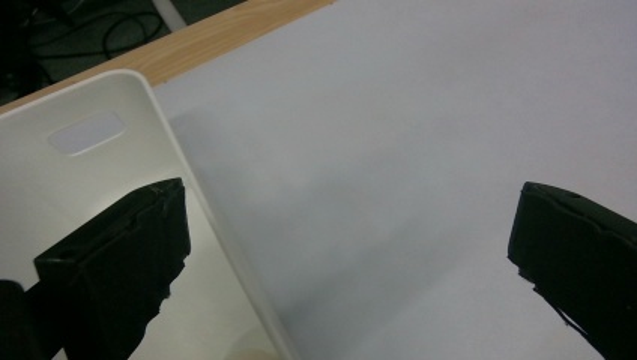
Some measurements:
Compared with point (116, 93), is the bare table at (391, 119) closer to the camera? Return a boolean. -> false
Compared with point (160, 155), is point (262, 17) closer to the camera? Return a boolean. -> false
Compared with point (283, 44), is point (427, 305) closer to the camera? Return a boolean. -> true
Compared with point (101, 71), is point (311, 129) closer to the camera? Return a boolean. -> true
how far is point (116, 93) from the bare table at (391, 119) in real life
(in cm) Reply in plain English. -> 20.4 centimeters
